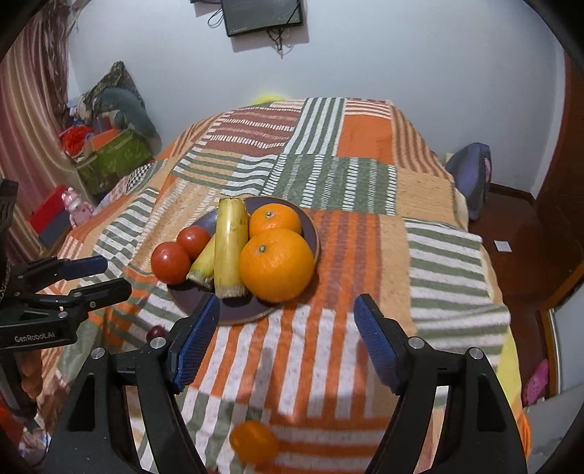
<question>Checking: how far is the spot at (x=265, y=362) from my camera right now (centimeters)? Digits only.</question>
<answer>17.5</answer>
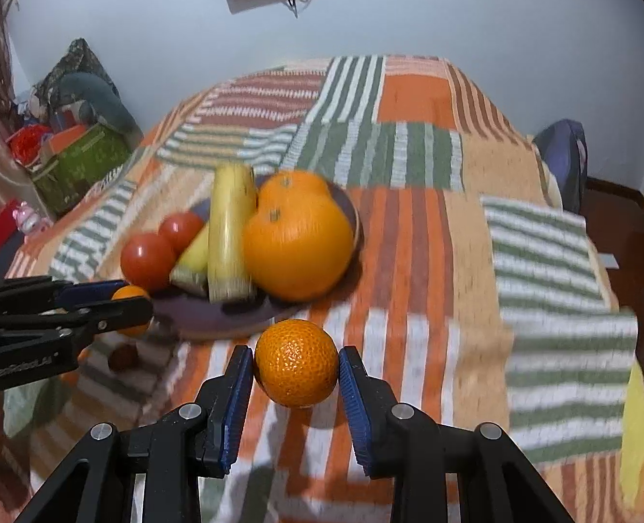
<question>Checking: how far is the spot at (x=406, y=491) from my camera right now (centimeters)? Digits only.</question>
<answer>4.6</answer>
